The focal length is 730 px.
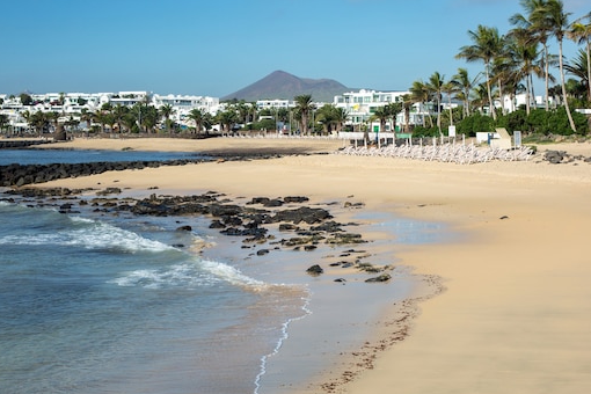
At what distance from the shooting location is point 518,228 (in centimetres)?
1512

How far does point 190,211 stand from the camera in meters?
23.2

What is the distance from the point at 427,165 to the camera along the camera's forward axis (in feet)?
117

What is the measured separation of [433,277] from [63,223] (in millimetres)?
13996

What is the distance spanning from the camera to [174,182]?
35607mm

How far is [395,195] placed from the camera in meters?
24.0

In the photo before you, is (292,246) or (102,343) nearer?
(102,343)

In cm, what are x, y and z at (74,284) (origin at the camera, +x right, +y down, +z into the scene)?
(-381, 151, 1262)

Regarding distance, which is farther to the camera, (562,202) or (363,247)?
(562,202)

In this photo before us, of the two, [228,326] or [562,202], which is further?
[562,202]

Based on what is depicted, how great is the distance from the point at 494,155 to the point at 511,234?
21086mm

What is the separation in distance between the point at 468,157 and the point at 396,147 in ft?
41.1

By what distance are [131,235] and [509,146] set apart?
24.3 metres

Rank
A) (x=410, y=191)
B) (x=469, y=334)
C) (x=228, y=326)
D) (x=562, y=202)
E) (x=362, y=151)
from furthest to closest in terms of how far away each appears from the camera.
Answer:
(x=362, y=151) > (x=410, y=191) > (x=562, y=202) > (x=228, y=326) > (x=469, y=334)

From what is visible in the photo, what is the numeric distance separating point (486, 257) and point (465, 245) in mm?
1513

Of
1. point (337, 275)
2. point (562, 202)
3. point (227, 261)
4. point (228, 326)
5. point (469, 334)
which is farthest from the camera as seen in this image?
point (562, 202)

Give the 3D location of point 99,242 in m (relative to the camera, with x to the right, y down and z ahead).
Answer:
(-4.70, 1.10, 17.48)

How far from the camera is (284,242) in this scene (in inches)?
618

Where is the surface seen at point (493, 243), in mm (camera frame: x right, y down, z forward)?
(3688, 876, 13554)

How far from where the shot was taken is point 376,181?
2949cm

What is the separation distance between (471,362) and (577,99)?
69707mm

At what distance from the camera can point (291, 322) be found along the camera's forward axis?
351 inches

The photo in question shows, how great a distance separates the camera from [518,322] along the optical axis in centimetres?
781
